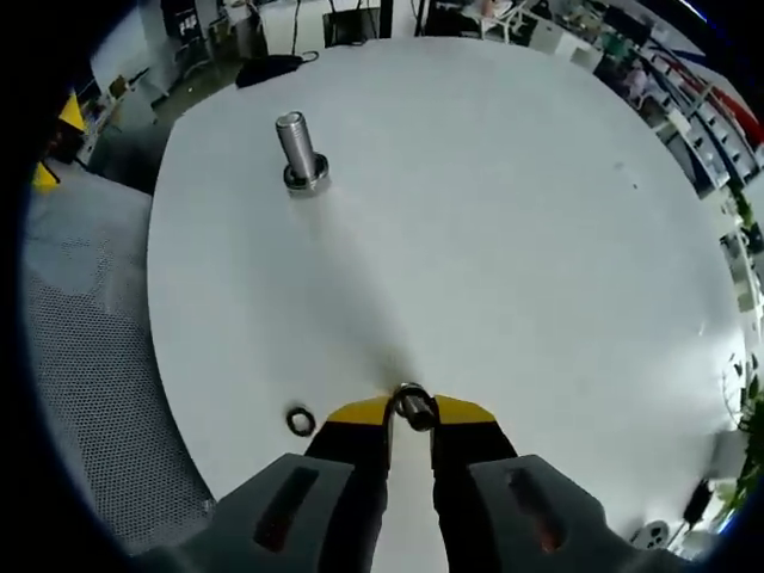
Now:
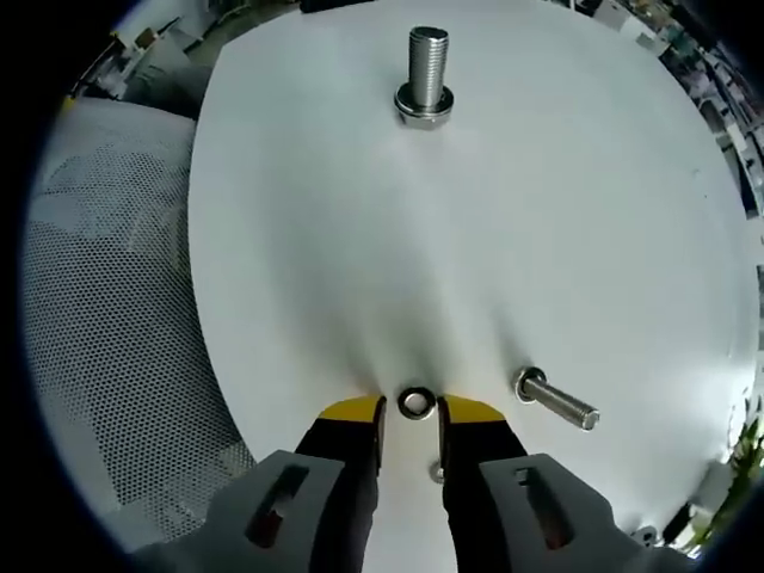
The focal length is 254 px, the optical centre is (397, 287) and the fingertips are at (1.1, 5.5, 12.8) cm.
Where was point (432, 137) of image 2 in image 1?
[317, 202]
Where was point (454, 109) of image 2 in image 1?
[330, 171]
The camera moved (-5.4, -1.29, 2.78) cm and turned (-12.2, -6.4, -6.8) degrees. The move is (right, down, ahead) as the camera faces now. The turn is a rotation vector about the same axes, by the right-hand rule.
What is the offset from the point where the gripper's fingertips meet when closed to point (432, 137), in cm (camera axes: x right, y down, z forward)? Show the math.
Match in image 1: (317, 202)
Lens distortion: too large to triangulate
Depth ≈ 13.6 cm
Right of the camera ≈ 2.1 cm
Down from the camera ≈ -9.3 cm
From the fingertips = (right, down, depth) - fingertips = (2.1, -9.3, 13.6) - (1.1, 5.5, 12.8) = (1.0, -14.8, 0.8) cm
Would closing now pinch that exact spot? no
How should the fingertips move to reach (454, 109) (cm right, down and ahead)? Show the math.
Match in image 1: (330, 171)
Lens distortion: too large to triangulate
Depth ≈ 13.8 cm
Right of the camera ≈ 3.8 cm
Down from the camera ≈ -12.2 cm
From the fingertips = (right, down, depth) - fingertips = (3.8, -12.2, 13.8) - (1.1, 5.5, 12.8) = (2.7, -17.7, 1.0) cm
Would closing now pinch that exact spot? no
